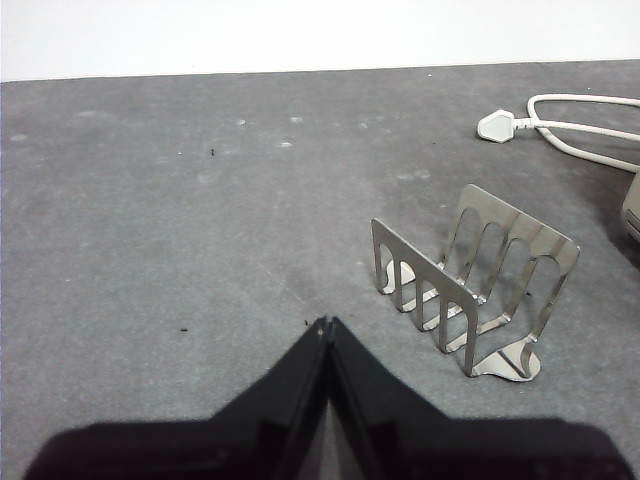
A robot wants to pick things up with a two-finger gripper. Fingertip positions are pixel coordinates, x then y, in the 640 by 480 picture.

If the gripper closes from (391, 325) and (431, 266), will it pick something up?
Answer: Yes

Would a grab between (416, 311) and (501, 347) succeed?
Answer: No

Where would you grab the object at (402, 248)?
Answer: [[358, 286], [478, 298]]

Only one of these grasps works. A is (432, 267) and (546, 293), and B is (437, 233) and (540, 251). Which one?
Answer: B

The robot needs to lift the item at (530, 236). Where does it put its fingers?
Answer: [[486, 258], [516, 245]]

